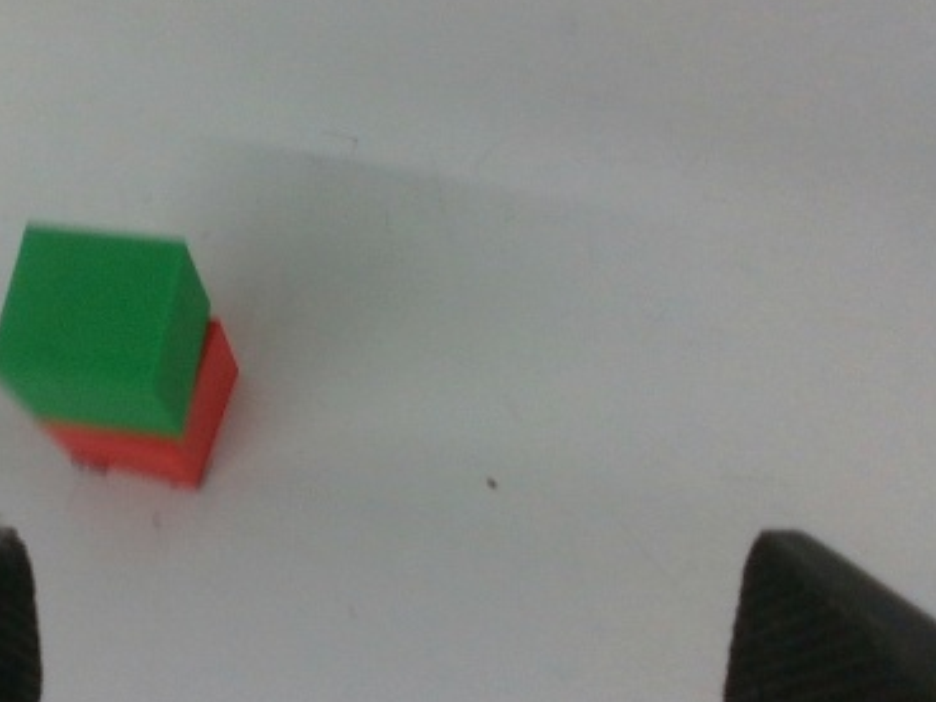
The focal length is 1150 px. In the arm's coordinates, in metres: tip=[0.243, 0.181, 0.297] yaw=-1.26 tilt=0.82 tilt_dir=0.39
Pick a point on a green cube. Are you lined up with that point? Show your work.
Green cube: at (105, 312)
Going straight down, the gripper lands: below the picture
Gap right in the picture ≈ -0.087 m
Gap up in the picture ≈ 0.129 m
Picture right, in the arm's axes = (cos(yaw), sin(yaw)) = (cos(-1.26), sin(-1.26)) = (0.306, -0.952)
Picture up, in the arm's axes = (-sin(yaw), cos(yaw)) = (0.952, 0.306)
Move = gap right × picture right + gap up × picture up = -0.087 × (0.306, -0.952) + 0.129 × (0.952, 0.306) = (0.096, 0.122) m
Goal = tip + move = (0.243, 0.181) + (0.096, 0.122) = (0.339, 0.303) m
Length of the move = √(0.096² + 0.122²) = 0.155 m
Lined up (within 0.02 m)? 0.155 ≥ 0.02, so no
